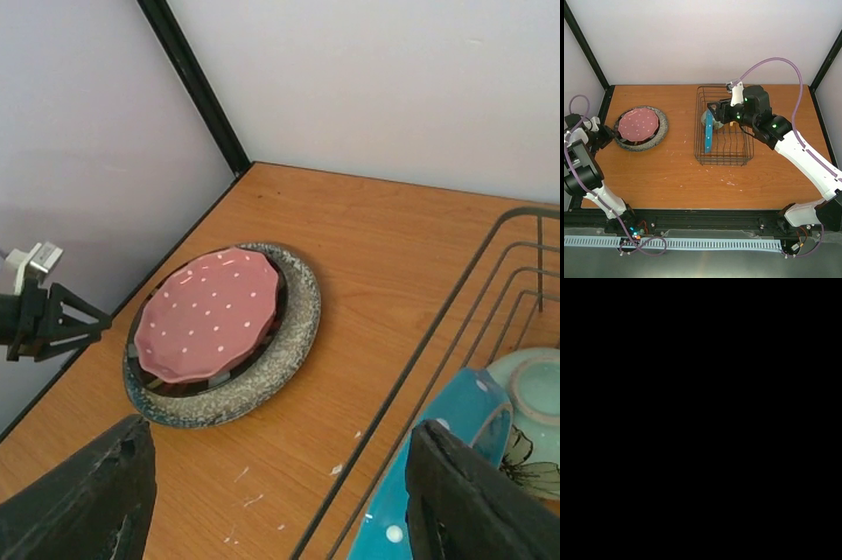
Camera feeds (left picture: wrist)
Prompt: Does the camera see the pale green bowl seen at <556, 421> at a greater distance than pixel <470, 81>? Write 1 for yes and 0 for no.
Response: 0

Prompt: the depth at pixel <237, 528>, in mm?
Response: Around 424 mm.

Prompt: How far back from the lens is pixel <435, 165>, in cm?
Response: Around 60 cm.

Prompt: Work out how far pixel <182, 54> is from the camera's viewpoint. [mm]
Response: Around 723 mm.

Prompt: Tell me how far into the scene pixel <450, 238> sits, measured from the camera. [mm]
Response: Around 550 mm.

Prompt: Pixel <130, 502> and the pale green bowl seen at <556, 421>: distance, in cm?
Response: Around 32 cm.

